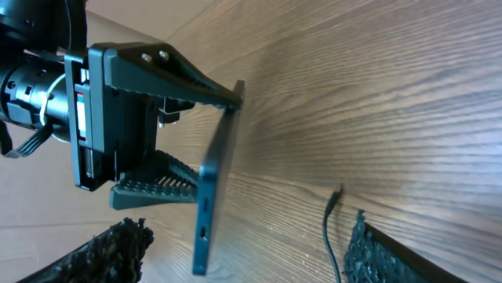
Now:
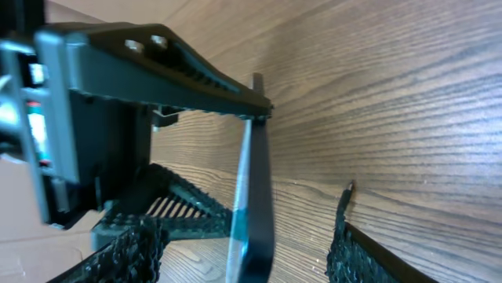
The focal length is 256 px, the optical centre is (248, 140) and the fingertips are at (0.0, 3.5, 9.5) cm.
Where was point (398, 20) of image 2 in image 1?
[387, 42]
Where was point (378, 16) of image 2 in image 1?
[370, 37]
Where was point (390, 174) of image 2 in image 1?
[374, 179]
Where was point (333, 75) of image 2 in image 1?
[330, 87]
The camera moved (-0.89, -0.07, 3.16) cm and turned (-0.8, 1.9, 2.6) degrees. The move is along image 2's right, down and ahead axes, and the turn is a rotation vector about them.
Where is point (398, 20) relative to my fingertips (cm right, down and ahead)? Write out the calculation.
Match in image 1: (387, 42)
Lens distortion: small
With the camera's turn undone = (387, 42) rotated by (0.8, -1.9, -2.6) degrees = (372, 34)
Disparity in x = 372 − 398 = -26 px
Pixels from centre = 372 − 248 = 124 px
Depth = (focal length × move right − pixels from centre × move ahead) ÷ disparity = (256 × (-0.89) − 124 × 3.16) ÷ (-26) = (-227.84 − 391.84) ÷ (-26) = -619.68 ÷ (-26) = 23.8 cm
Right of the camera ≈ 14.2 cm
Down from the camera ≈ -11.3 cm
Offset = (right, down, depth) − fingertips = (14.2, -11.3, 23.8) − (0.0, 3.5, 9.5) = (14.2, -14.8, 14.3) cm
Between the fingers? no
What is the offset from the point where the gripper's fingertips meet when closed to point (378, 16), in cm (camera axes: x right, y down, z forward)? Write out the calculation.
Match in image 1: (370, 37)
Lens distortion: small
With the camera's turn undone = (370, 37) rotated by (0.8, -1.9, -2.6) degrees = (356, 29)
Disparity in x = 356 − 378 = -22 px
Pixels from centre = 356 − 248 = 108 px
Depth = (focal length × move right − pixels from centre × move ahead) ÷ disparity = (256 × (-0.89) − 108 × 3.16) ÷ (-22) = (-227.84 − 341.28) ÷ (-22) = -569.12 ÷ (-22) = 25.9 cm
Right of the camera ≈ 13.3 cm
Down from the camera ≈ -12.6 cm
Offset = (right, down, depth) − fingertips = (13.3, -12.6, 25.9) − (0.0, 3.5, 9.5) = (13.3, -16.1, 16.4) cm
Between the fingers? no
